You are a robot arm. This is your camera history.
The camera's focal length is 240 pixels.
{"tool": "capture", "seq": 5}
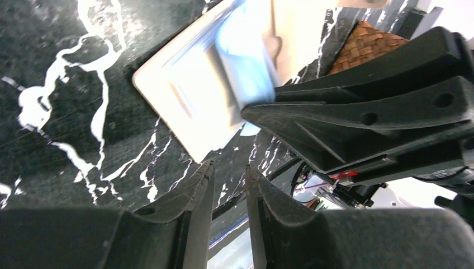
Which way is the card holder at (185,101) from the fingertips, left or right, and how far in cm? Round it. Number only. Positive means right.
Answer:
-3
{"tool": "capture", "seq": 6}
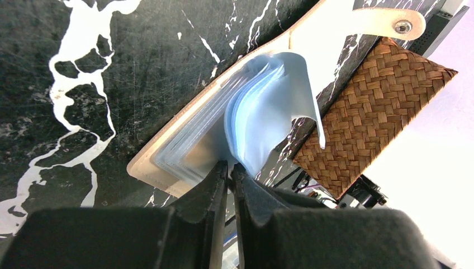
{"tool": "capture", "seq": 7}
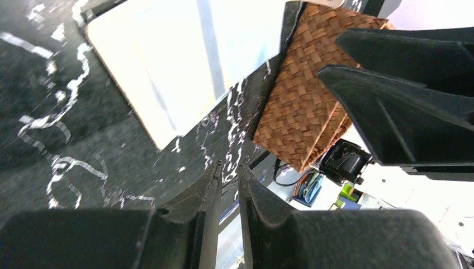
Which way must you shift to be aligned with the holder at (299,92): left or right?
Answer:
right
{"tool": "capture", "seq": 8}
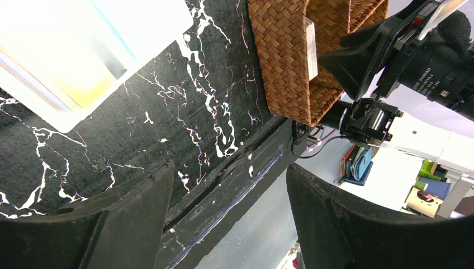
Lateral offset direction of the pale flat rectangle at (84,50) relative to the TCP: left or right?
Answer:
left
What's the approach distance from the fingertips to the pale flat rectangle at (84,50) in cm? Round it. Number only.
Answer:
9
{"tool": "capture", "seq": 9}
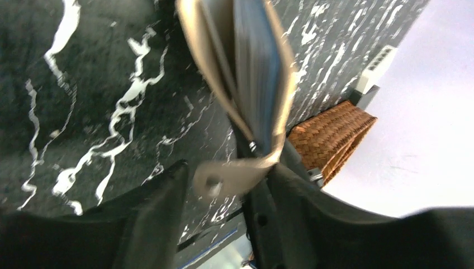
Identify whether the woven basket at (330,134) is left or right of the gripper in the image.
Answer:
right
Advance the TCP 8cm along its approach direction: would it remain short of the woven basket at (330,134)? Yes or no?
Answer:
Yes.
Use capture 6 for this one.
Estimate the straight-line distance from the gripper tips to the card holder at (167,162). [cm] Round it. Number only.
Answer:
4
